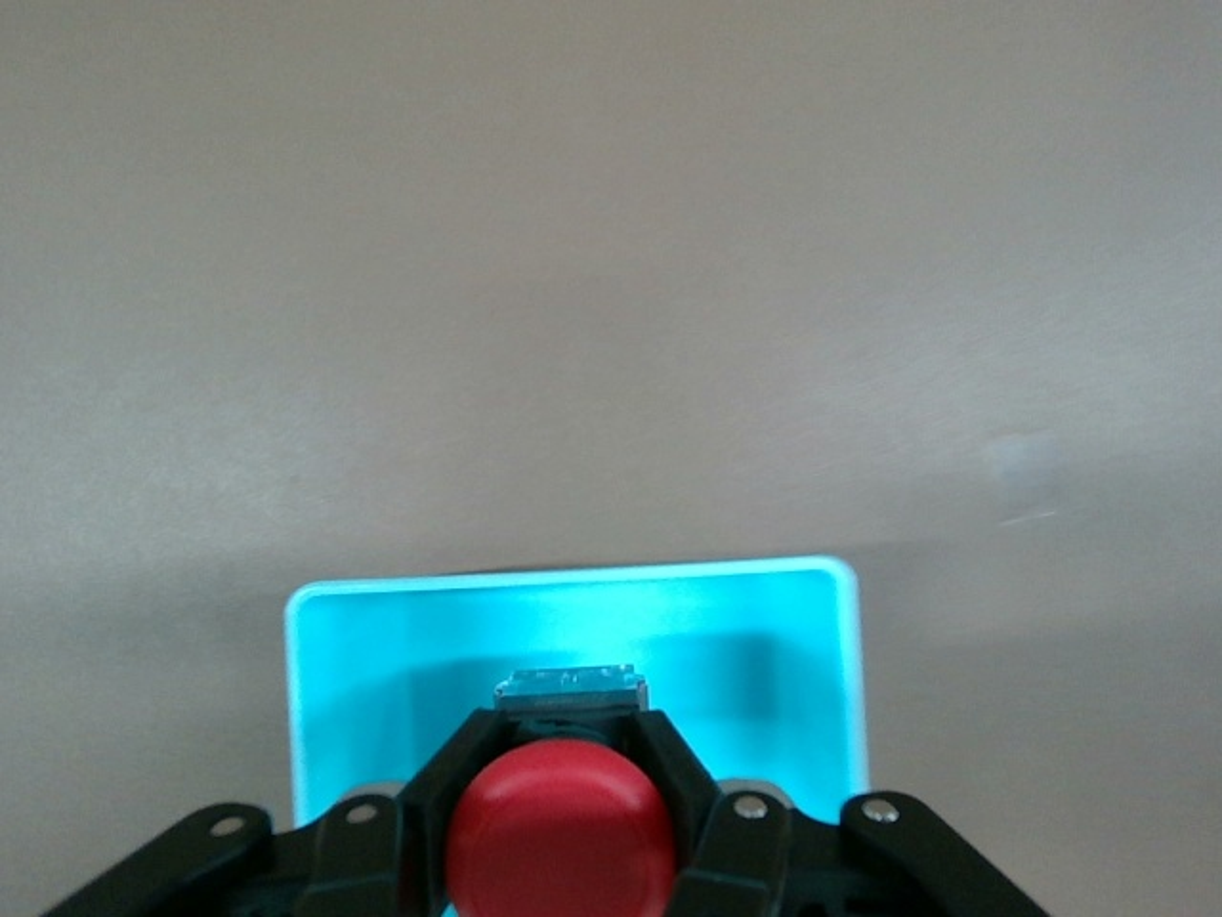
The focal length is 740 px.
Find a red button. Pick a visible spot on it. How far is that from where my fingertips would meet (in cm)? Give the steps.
Where the fingertips would meet: at (570, 746), depth ≈ 16.4 cm
Red button: at (562, 831), depth ≈ 11.0 cm
Forward = object depth − fingertip depth = 11.0 − 16.4 = -5.4 cm
Right of the fingertips ≈ 0.2 cm
Down from the fingertips ≈ -0.8 cm
Straight-line distance = √(forward² + right² + down²) = √((-5.4)² + 0.2² + (-0.8)²) = 5.5 cm
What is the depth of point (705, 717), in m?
0.25
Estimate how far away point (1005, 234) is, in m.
0.26
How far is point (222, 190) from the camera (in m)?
0.26
